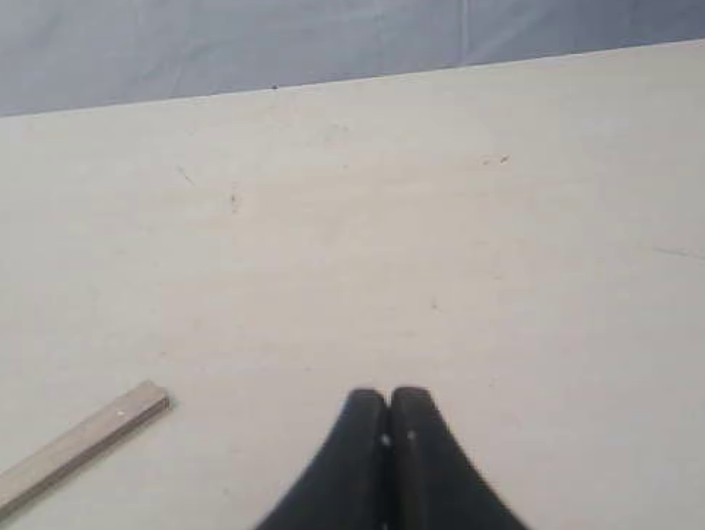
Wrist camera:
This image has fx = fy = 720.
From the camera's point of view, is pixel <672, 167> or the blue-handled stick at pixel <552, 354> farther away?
No blue-handled stick in view
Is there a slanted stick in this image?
Yes
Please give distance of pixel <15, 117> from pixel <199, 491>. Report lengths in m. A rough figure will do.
0.48
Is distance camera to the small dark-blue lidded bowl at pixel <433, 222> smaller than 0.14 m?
Can't see any small dark-blue lidded bowl
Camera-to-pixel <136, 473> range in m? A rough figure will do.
0.34
